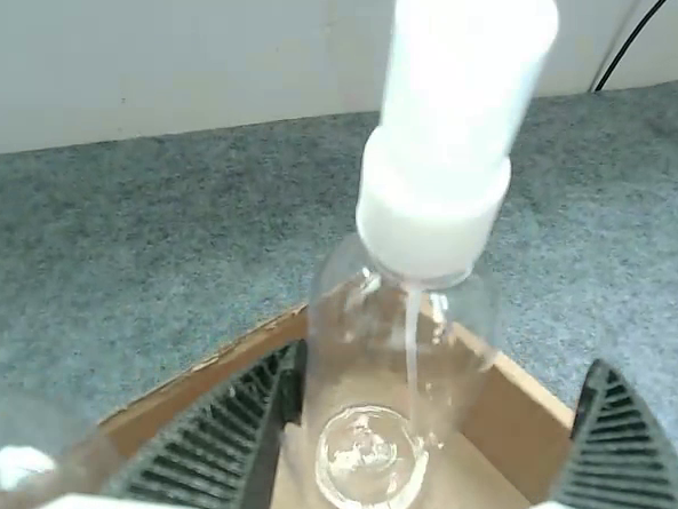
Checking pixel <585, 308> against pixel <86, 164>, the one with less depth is pixel <585, 308>.
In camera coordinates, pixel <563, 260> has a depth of 24.7 cm.
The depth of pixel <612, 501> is 7.7 cm.
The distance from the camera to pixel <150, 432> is 14.3 cm.
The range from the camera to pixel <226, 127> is 30.6 cm.
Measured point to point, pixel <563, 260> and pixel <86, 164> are 24.6 cm apart.
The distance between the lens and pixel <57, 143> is 28.2 cm.
